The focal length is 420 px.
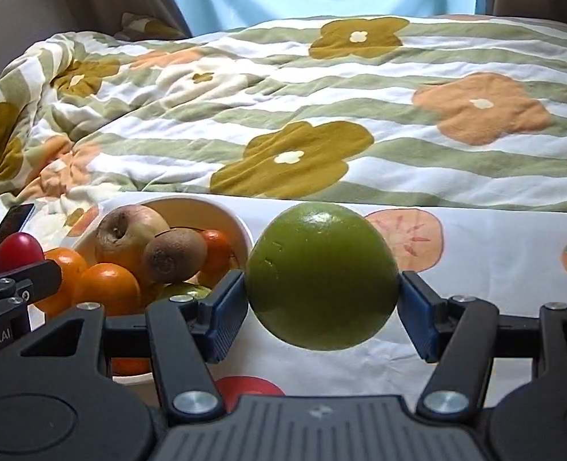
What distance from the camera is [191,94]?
3.424 feet

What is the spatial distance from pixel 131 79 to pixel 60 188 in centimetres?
42.8

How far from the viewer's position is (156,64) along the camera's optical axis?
1163mm

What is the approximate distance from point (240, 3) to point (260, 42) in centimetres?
46.1

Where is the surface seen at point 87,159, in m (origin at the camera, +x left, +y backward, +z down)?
(0.483, -0.956, -0.160)

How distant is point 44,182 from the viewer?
0.916 m

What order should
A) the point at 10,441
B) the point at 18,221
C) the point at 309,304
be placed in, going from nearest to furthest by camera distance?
the point at 10,441 → the point at 309,304 → the point at 18,221

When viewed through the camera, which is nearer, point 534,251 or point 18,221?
point 534,251

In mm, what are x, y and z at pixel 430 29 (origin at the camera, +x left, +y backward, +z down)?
(-405, -1035, -551)

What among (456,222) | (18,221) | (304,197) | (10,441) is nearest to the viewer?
(10,441)

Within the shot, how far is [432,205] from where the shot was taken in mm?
627

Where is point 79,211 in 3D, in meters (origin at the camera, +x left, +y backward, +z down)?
(0.420, -0.807, -0.028)

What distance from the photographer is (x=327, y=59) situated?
3.478ft

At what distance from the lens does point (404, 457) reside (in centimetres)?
4.9

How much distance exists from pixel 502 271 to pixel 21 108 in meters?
1.108

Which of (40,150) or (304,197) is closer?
(304,197)

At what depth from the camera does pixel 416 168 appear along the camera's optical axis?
2.250 feet

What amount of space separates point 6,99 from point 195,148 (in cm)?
53.1

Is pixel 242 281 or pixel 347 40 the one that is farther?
pixel 347 40

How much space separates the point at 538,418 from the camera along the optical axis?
0.164ft

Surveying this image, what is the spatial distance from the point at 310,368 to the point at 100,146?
0.894 meters

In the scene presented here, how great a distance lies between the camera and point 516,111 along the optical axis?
0.749 meters

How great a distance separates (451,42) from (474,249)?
2.797ft
